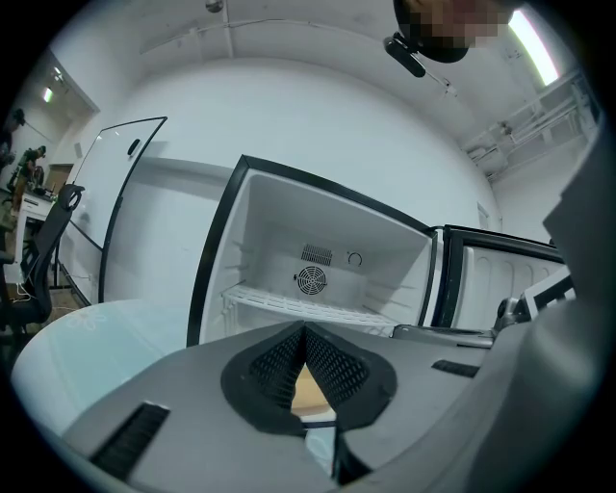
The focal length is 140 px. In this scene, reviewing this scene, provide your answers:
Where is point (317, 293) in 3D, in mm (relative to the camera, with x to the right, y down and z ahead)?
(25, 135, 406)

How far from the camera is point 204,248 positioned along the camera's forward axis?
0.573 ft

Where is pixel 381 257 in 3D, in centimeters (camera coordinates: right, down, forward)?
(21.3, 3.3, 39.6)

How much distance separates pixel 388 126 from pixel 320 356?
5.153ft

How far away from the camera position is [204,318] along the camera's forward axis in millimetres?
167

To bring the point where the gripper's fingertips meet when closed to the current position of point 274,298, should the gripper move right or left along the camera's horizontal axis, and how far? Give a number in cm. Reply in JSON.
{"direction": "left", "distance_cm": 7.6}

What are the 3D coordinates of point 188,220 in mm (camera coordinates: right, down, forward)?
(-762, -167, 762)

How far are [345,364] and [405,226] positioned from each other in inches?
10.35

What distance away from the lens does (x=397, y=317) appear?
278 mm

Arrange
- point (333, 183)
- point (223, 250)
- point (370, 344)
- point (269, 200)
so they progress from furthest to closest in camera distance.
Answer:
point (269, 200) > point (333, 183) > point (223, 250) > point (370, 344)

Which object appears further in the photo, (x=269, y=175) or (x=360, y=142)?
(x=360, y=142)

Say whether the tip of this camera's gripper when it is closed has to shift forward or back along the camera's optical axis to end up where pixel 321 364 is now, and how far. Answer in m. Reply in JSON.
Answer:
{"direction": "back", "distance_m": 0.031}

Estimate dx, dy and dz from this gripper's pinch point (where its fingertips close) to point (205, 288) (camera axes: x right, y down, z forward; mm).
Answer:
(-149, 4, 61)

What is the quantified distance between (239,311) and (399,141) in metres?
1.556

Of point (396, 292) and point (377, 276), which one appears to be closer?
point (396, 292)

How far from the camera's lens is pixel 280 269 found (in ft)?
1.303

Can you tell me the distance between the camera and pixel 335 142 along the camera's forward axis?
2.715 feet

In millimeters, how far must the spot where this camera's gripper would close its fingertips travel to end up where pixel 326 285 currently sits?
316

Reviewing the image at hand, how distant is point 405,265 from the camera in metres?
0.303

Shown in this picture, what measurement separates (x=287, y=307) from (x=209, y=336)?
136 mm

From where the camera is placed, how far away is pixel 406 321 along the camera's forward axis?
0.253 m

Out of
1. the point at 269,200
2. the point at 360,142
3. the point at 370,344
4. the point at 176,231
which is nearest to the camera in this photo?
the point at 370,344

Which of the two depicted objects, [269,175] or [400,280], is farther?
[400,280]

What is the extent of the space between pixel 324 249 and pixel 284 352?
0.359 meters

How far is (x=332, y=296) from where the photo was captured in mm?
418

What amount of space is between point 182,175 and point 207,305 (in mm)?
1120

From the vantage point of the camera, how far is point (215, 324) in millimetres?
196
